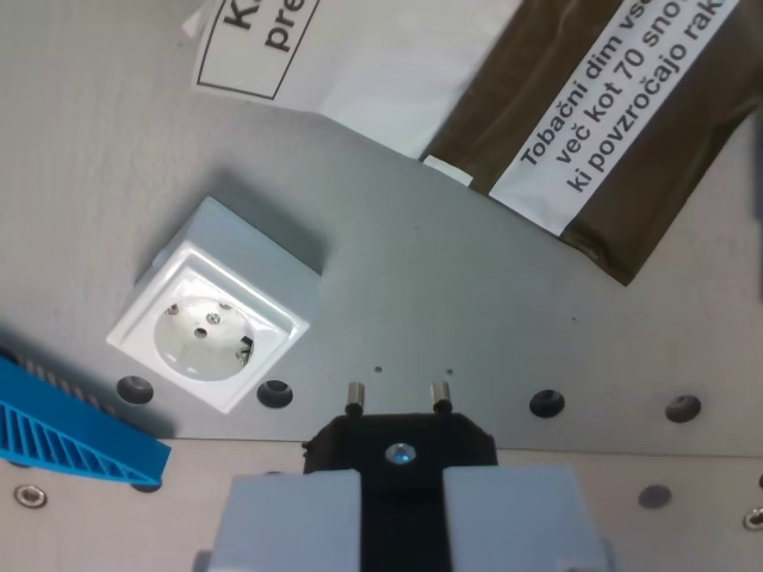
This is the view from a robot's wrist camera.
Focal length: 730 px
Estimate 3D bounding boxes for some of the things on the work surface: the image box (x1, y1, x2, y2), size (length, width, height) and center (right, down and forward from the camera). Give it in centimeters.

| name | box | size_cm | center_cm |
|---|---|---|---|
| white power socket | [107, 198, 320, 412] | [6.2, 5.9, 5.1] | [-7.0, 0.6, 31.5] |

